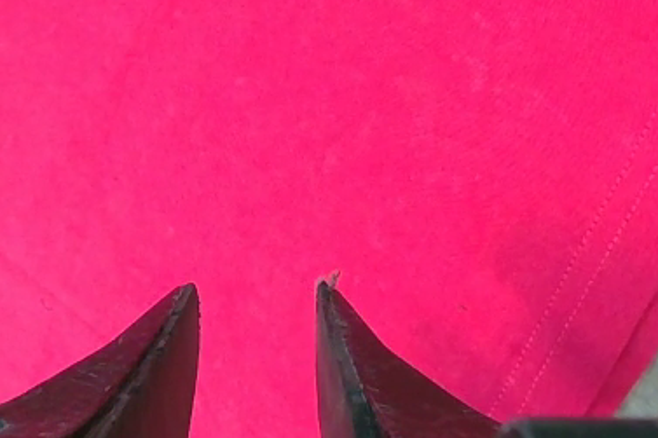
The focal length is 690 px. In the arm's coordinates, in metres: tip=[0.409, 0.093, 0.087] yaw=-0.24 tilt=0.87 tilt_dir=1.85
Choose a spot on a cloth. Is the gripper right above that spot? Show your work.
Cloth: at (53, 63)
Where the gripper would land: (383, 247)
Offset right in the image ≈ -0.140 m
Offset up in the image ≈ 0.060 m
Image right, in the arm's axes = (cos(yaw), sin(yaw)) = (cos(-0.24), sin(-0.24)) = (0.971, -0.238)
Image up, in the arm's axes = (-sin(yaw), cos(yaw)) = (0.238, 0.971)
Move = offset right * image right + offset up * image up = -0.140 * (0.971, -0.238) + 0.060 * (0.238, 0.971) = (-0.122, 0.092) m
New position = tip + move = (0.409, 0.093) + (-0.122, 0.092) = (0.287, 0.185) m
Distance to move = sqrt((-0.122)^2 + 0.092^2) = 0.153 m
Lined up (within 0.02 m)? 0.153 >= 0.02, so no
